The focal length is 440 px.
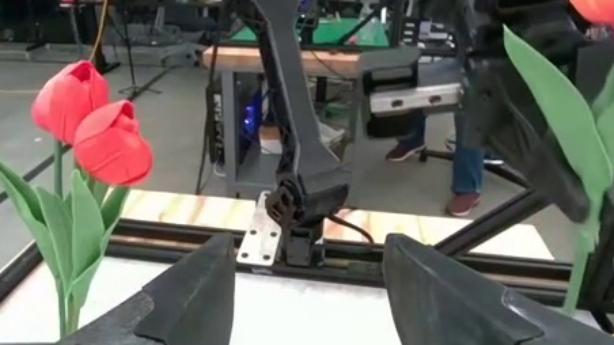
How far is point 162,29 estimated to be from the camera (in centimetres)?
460.4

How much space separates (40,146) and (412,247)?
334.3cm

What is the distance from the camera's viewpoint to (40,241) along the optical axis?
0.271 meters

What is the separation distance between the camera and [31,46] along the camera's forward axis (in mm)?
4685

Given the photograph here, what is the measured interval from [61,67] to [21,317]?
4.662m

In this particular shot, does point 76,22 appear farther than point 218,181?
Yes

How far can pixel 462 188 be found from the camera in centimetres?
234.0

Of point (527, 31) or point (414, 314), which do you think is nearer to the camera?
point (414, 314)

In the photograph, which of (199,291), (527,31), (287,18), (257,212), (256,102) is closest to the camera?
(199,291)

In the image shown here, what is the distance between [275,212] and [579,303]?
39.4cm

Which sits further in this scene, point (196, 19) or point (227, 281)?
point (196, 19)

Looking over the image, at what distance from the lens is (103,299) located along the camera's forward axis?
531 millimetres

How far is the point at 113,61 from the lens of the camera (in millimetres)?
4409

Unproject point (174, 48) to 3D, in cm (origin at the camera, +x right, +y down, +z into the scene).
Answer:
(-145.4, -135.5, 471.0)

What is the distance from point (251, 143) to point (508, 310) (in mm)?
2322

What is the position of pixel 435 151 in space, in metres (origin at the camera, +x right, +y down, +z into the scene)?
(0.806, -0.132, 2.881)

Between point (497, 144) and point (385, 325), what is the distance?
34.3 cm

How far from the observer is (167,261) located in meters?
0.600

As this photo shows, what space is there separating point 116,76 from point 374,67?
4553 millimetres

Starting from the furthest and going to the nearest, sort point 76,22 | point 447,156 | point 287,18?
point 76,22, point 447,156, point 287,18

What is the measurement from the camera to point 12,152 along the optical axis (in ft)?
9.000

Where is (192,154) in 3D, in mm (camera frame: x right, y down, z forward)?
(-760, -119, 2845)

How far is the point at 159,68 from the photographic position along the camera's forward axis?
457.8 centimetres
